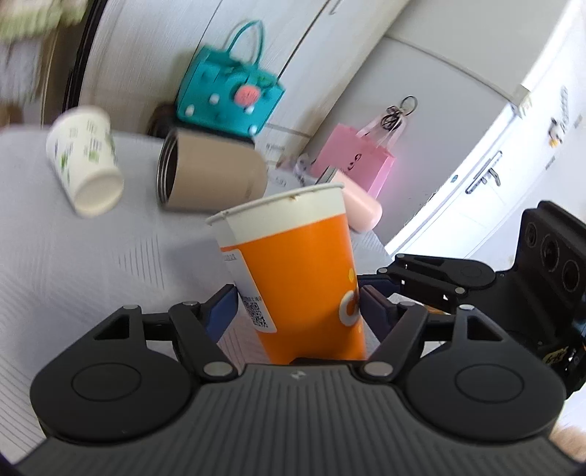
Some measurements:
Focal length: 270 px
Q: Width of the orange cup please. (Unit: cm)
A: Width-wise, the orange cup comes in at 6.2 cm.
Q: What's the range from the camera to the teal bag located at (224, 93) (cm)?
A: The distance between the lens and the teal bag located at (224, 93) is 69.1 cm.
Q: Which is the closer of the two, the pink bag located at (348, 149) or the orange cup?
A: Of the two, the pink bag located at (348, 149) and the orange cup, the one nearest the camera is the orange cup.
